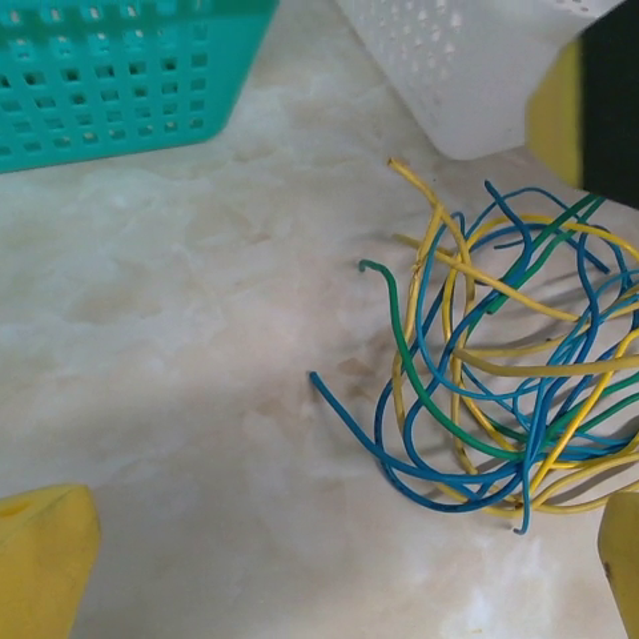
**Question:** Along the tool's pointing axis, how far past the tip is the teal basket @ 39,83 in cm? Digits only.
**Answer:** 11.7

**Question:** How much left-right adjustment before the fingers are lined up with the white basket @ 465,60 in cm? Digits only. Use signs: + is right.
**Answer:** 4.5

**Question:** Would moving the gripper 6 cm in its pointing direction leave it still before the white basket @ 465,60? Return a boolean.
**Answer:** true

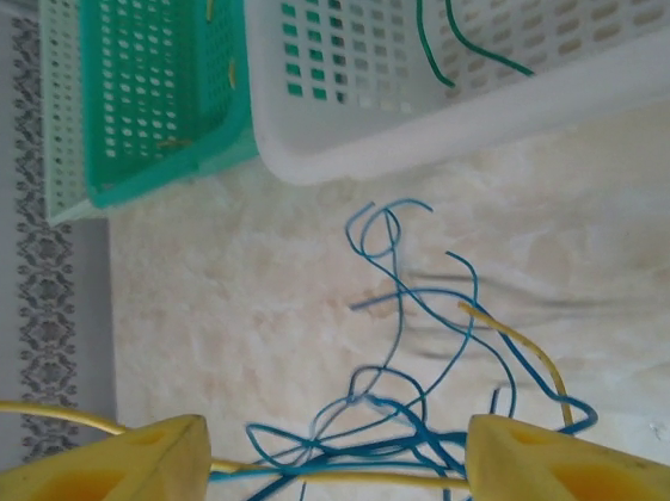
**Question:** Along the tool's pointing axis, how far past the tip is the white basket @ 350,99 in cm? Digits only.
**Answer:** 19.1

**Question:** How much left-right adjustment before the fingers are lined up with the teal basket @ 166,118 in cm? Digits only. Use signs: + is right.
**Answer:** -16.3

**Question:** Would moving the gripper 56 cm in its pointing direction leave it still before the teal basket @ 166,118? Return a boolean.
**Answer:** false

